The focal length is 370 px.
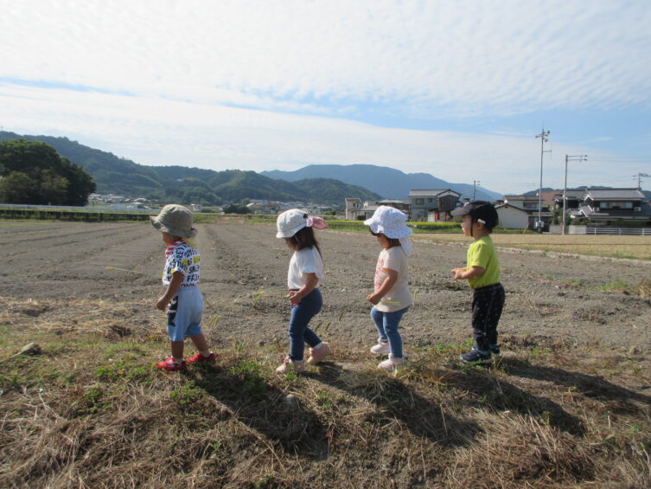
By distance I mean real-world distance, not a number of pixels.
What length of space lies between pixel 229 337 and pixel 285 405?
67.6 inches

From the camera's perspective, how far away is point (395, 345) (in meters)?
2.96

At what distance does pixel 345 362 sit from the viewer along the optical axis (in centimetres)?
323

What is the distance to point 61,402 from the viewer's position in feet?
7.85

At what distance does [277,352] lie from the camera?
11.2ft

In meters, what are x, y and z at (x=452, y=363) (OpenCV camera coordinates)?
(1.06, 0.99, 3.13)

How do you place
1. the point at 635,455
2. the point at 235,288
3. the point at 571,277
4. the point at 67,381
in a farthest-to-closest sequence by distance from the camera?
1. the point at 571,277
2. the point at 235,288
3. the point at 67,381
4. the point at 635,455

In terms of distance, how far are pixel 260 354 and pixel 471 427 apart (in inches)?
70.2

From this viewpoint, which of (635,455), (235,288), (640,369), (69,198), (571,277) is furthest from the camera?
(69,198)

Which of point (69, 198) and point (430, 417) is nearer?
point (430, 417)

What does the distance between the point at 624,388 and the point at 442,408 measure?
1527mm

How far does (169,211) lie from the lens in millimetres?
2794

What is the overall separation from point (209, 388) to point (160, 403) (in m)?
0.33

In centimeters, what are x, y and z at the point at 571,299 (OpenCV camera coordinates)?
(386, 87, 589)

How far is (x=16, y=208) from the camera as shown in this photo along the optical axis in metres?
42.5

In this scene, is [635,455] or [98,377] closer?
[635,455]

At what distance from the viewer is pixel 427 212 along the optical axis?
6261cm

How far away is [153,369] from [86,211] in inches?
2116

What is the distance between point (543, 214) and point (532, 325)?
181ft

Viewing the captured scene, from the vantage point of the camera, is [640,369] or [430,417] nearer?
[430,417]

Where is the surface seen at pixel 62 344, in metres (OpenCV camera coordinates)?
(-2.27, 0.86, 3.23)

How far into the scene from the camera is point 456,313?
5.19 meters

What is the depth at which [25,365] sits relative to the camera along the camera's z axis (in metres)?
2.75
